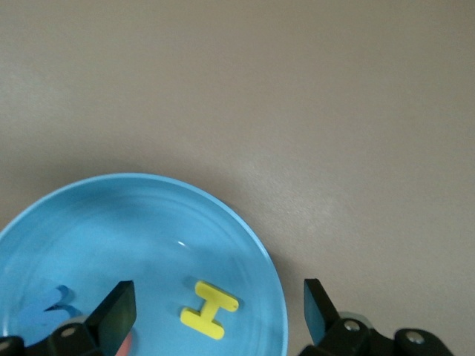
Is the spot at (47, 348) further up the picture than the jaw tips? no
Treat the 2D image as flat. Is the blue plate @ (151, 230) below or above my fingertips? above
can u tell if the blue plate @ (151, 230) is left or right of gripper left
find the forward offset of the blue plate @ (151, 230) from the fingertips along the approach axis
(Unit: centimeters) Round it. 4
